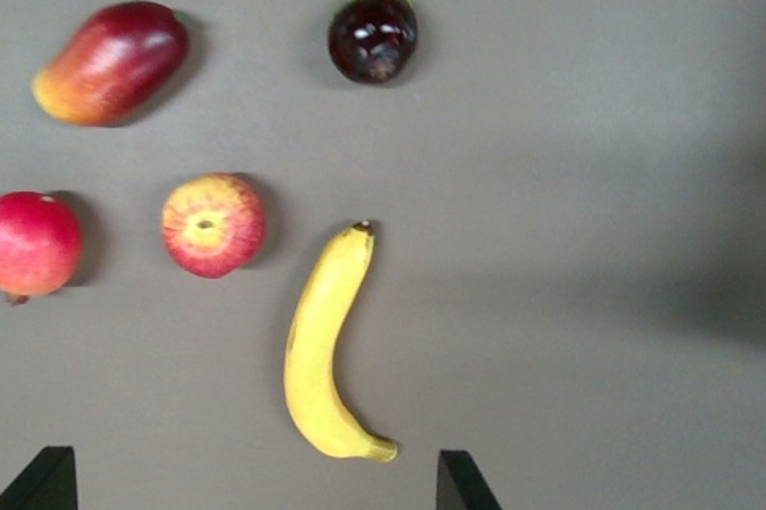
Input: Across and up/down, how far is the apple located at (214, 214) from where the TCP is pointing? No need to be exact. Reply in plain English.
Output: Centering the claw on the apple located at (214, 214) means moving it 4 centimeters to the left and 6 centimeters up.
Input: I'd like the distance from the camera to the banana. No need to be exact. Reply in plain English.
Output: The depth at the banana is 47 centimeters.
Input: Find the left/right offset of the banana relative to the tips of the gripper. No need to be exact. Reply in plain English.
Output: The lateral shift required before the jaws line up with the banana is 3 centimeters to the right.
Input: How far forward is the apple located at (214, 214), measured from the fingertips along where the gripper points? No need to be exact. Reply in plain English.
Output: Along where the gripper points, the separation between its tips and the apple located at (214, 214) is 26 centimeters.
